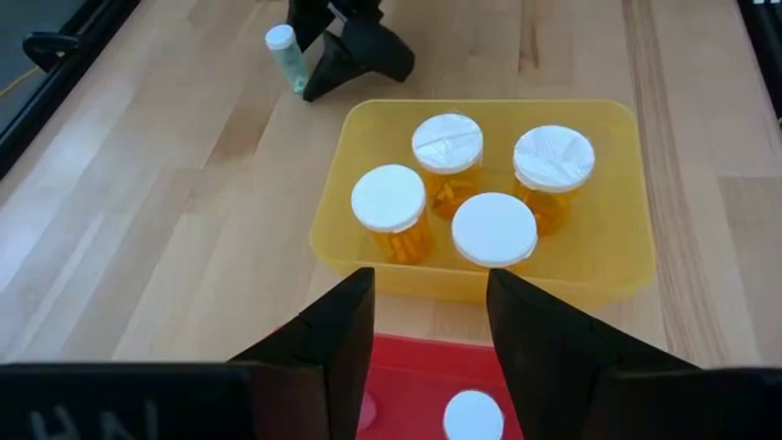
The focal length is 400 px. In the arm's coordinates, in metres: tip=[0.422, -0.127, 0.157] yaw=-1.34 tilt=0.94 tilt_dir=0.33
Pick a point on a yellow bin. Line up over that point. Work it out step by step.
Yellow bin: at (365, 122)
Going straight down, the gripper lands at: (447, 399)
Gap right in the picture ≈ -0.044 m
Gap up in the picture ≈ 0.174 m
Picture right, in the arm's axes = (cos(yaw), sin(yaw)) = (cos(-1.34), sin(-1.34)) = (0.229, -0.973)
Picture up, in the arm's axes = (-sin(yaw), cos(yaw)) = (0.973, 0.229)
Move = gap right × picture right + gap up × picture up = -0.044 × (0.229, -0.973) + 0.174 × (0.973, 0.229) = (0.159, 0.083) m
Goal = tip + move = (0.422, -0.127) + (0.159, 0.083) = (0.581, -0.044) m
Length of the move = √(0.159² + 0.083²) = 0.179 m
Lined up to begin with (within 0.02 m)? 0.179 ≥ 0.02, so no
